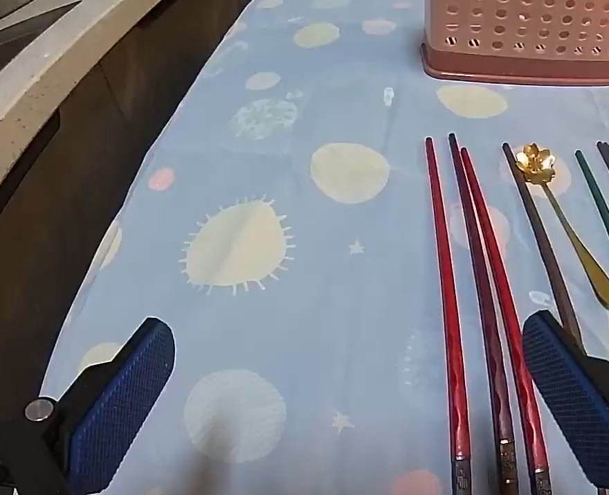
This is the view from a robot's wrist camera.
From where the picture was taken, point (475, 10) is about 265 millimetres away.
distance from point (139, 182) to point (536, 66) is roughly 326 millimetres
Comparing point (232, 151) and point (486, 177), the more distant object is point (232, 151).
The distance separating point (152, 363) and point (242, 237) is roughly 145 millimetres.
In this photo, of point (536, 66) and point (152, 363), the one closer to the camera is point (152, 363).
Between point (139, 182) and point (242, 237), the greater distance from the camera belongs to point (139, 182).
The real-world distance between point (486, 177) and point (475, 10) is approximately 137 millimetres.
